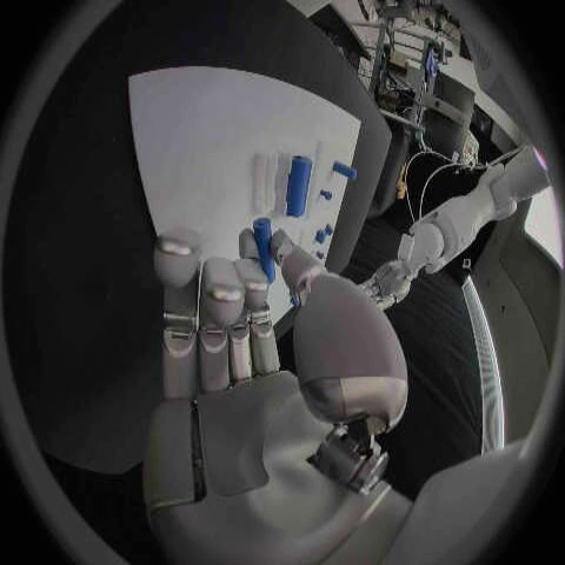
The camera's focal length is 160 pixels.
depth of the blue cylinder located at (297, 186)
[A] 7 in
[B] 11 in
A
which one closer to camera, point (296, 166) or point (356, 157)?
[A] point (356, 157)
[B] point (296, 166)
B
What's the camera depth reading for point (385, 232)?
[A] 47 in
[B] 11 in
[C] 23 in
[D] 96 in
D
Answer this for the image: point (155, 316) closer to the camera than point (345, 204)?
[A] Yes
[B] No
A
Next, the distance between point (356, 157) and the blue cylinder located at (297, 186).
[A] 58 in
[B] 18 in
[C] 10 in
[D] 33 in
C
distance from camera to point (250, 172)?
[A] 2 in
[B] 1 in
[C] 3 in
[D] 6 in
D
distance camera point (403, 324)
[A] 97 in
[B] 21 in
[C] 45 in
C
